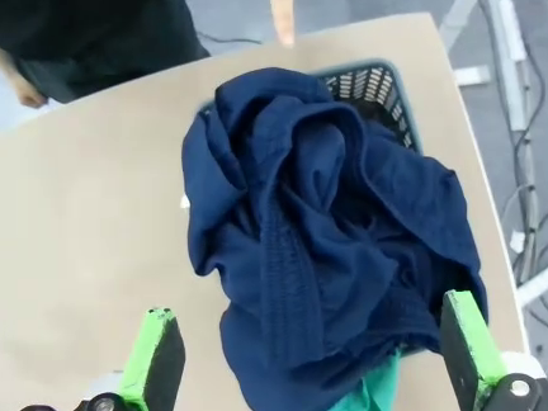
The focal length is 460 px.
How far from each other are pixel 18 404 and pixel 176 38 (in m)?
0.687

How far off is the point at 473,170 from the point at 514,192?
99.7 cm

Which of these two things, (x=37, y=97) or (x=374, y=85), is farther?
(x=37, y=97)

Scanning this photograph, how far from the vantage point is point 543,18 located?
1.466 metres

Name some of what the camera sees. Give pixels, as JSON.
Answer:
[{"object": "navy garment", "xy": [322, 261]}]

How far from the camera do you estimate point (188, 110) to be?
0.608 meters

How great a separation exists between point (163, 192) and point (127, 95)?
0.501ft

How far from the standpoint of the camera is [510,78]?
144.3cm

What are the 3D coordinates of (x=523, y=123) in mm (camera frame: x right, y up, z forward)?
(857, 288, 1419)

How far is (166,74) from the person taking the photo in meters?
0.619

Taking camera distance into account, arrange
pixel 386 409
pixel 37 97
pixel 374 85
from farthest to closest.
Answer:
pixel 37 97
pixel 374 85
pixel 386 409

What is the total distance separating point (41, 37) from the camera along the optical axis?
60.9cm

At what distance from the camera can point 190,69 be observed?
0.616 m

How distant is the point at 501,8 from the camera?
4.784ft

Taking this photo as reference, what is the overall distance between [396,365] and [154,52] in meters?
0.671

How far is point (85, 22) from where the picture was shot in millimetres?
629

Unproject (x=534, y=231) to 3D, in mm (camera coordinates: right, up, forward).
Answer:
(866, -87, 1368)

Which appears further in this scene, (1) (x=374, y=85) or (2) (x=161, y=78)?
(2) (x=161, y=78)
